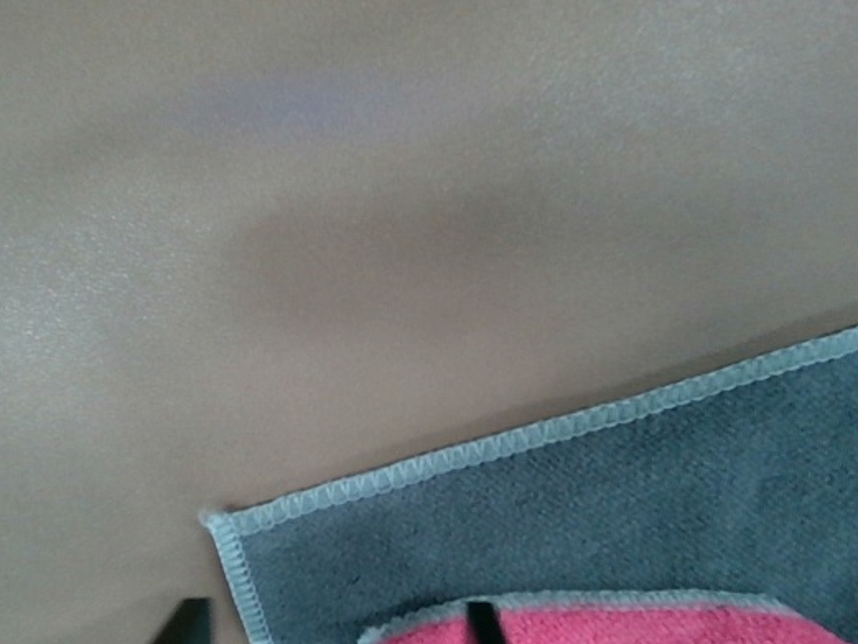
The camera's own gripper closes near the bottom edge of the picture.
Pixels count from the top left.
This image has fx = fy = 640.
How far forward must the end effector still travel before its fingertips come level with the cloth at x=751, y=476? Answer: It's 6 millimeters.
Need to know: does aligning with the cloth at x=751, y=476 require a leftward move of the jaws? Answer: no
